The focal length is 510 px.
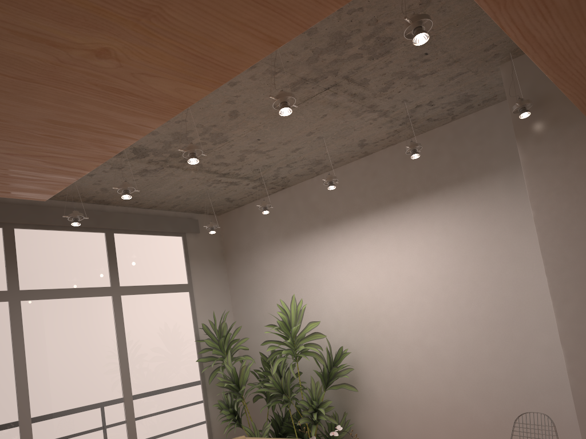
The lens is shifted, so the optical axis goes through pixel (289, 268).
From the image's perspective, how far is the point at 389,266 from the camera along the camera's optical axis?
5069mm

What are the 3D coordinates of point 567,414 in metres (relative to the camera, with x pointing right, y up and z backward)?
(2.22, -1.17, -4.02)

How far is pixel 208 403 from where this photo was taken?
19.7 ft

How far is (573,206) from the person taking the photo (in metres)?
3.35

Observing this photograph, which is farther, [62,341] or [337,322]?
[337,322]

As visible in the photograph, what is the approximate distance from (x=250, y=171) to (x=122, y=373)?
248 centimetres

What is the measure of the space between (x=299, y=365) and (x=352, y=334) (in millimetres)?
844

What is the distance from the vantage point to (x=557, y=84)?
2.64m

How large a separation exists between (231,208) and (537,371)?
3.98 metres

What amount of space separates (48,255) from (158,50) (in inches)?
157

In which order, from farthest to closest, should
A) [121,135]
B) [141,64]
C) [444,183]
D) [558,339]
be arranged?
[444,183] → [558,339] → [121,135] → [141,64]

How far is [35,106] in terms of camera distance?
5.61ft

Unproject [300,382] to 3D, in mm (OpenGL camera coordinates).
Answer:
(108, -1145, -5059)

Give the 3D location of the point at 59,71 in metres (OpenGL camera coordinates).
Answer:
(-0.70, 0.60, -1.53)

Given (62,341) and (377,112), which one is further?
(62,341)

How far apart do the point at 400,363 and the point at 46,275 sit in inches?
140

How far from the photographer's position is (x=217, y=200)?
236 inches

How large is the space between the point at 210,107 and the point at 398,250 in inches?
92.7

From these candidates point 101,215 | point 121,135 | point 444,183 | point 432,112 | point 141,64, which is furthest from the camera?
point 101,215

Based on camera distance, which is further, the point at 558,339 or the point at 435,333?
the point at 435,333

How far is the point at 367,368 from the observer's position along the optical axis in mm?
5247

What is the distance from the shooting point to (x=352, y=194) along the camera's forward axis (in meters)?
5.35

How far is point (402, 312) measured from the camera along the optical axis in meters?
4.97
